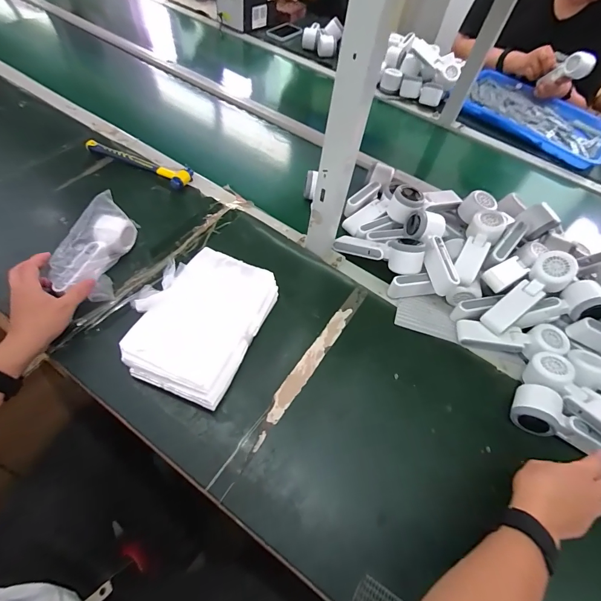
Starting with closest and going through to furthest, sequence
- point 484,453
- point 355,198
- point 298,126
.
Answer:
point 484,453, point 355,198, point 298,126

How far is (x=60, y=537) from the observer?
1.969ft

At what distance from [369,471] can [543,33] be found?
5.174 feet

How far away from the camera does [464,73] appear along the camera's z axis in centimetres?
93.9

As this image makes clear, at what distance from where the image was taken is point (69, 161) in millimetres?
744

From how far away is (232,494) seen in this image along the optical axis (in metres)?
0.427

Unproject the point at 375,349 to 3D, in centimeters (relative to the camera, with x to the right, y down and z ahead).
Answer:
(12.2, 8.1, 56.1)

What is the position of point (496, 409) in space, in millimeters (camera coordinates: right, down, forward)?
(300, 167, 524)

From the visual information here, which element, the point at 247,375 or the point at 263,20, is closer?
the point at 247,375

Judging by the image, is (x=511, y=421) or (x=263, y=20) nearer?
(x=511, y=421)

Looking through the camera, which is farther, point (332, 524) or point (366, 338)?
point (366, 338)

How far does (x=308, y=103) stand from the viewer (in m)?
1.934

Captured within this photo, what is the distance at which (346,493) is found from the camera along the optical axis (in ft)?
1.479

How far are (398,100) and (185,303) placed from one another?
954 millimetres

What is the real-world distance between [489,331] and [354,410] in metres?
0.265

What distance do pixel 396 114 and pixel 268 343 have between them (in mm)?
918

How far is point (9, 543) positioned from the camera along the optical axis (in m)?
0.516

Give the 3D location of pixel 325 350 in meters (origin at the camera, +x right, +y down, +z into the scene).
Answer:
(0.040, 0.081, 0.549)

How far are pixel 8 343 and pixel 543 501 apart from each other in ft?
2.268

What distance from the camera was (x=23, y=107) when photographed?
0.821 m

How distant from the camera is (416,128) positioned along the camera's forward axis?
108.8 cm

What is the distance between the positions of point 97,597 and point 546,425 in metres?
0.667

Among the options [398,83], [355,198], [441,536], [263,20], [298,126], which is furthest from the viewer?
[263,20]
